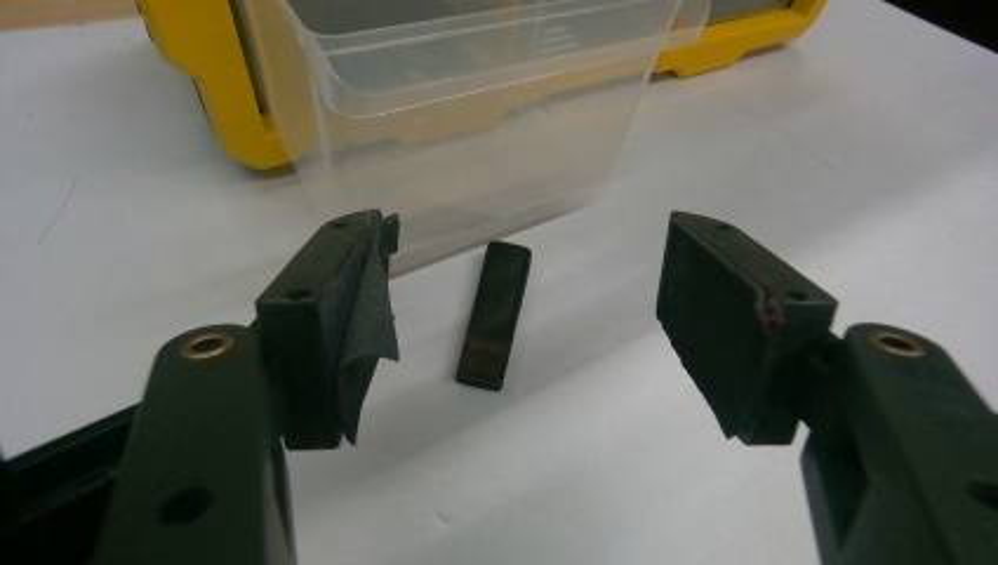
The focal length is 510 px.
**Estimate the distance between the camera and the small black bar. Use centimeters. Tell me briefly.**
18.5cm, roughly.

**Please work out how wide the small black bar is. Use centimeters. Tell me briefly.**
About 1.7cm across.

